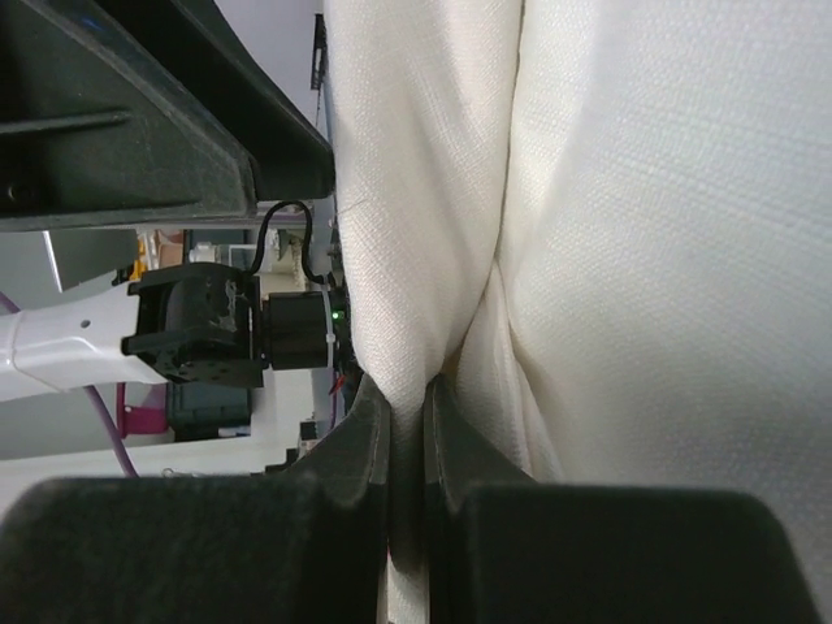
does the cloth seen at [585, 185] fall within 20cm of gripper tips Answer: yep
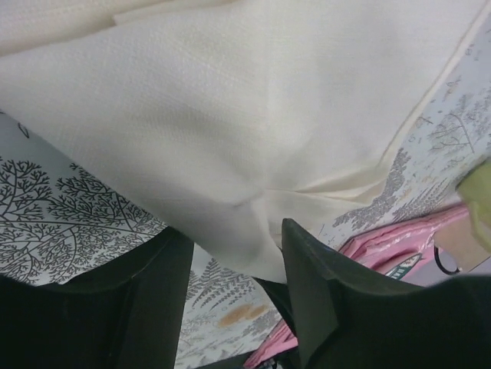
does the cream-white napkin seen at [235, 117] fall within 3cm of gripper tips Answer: nope
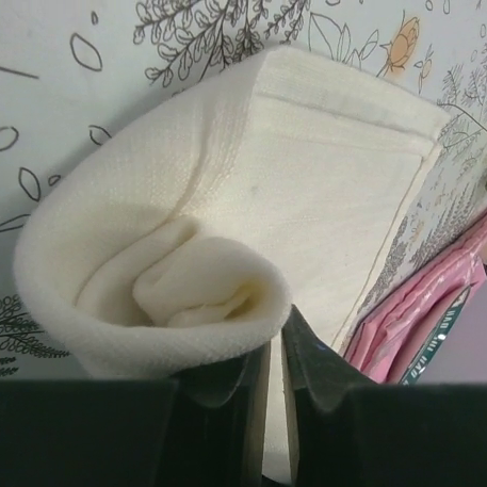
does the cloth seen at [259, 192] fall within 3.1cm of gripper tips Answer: nope
